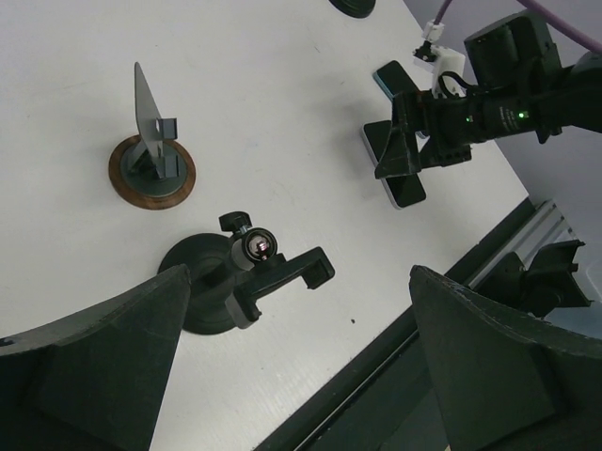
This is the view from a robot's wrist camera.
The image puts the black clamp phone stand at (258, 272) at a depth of 24.7 centimeters.
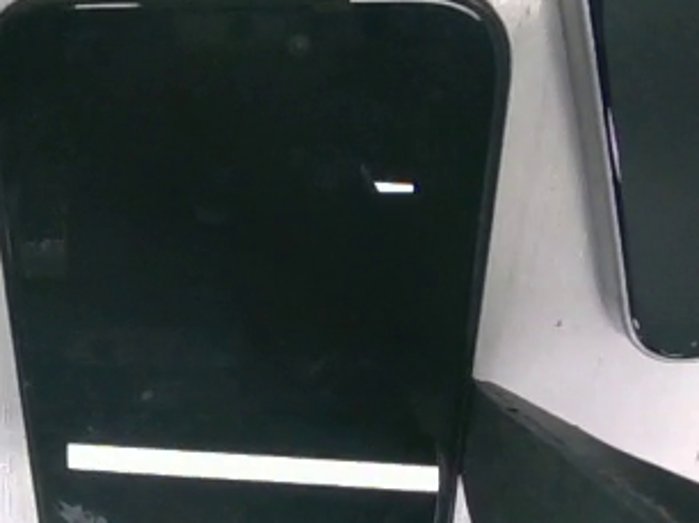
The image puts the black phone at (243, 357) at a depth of 14.2 centimeters.
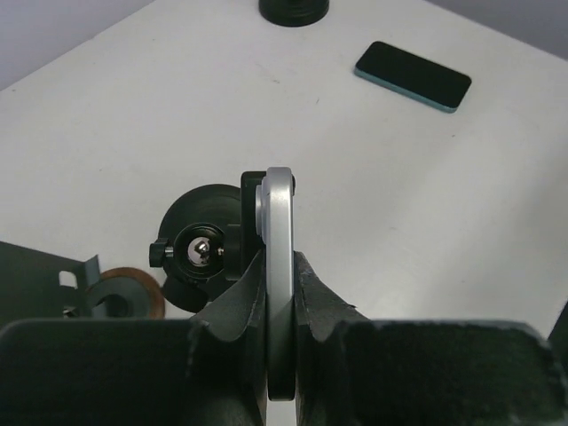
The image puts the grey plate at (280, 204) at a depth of 10.1 centimeters.
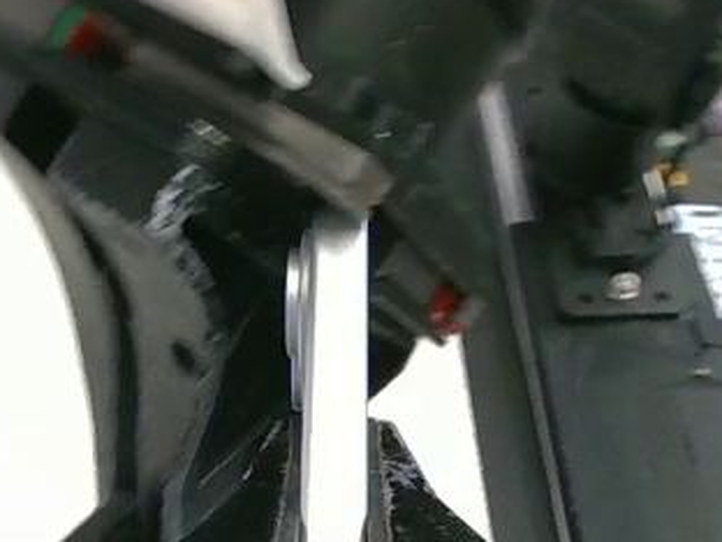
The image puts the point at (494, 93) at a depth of 53.6 centimeters.
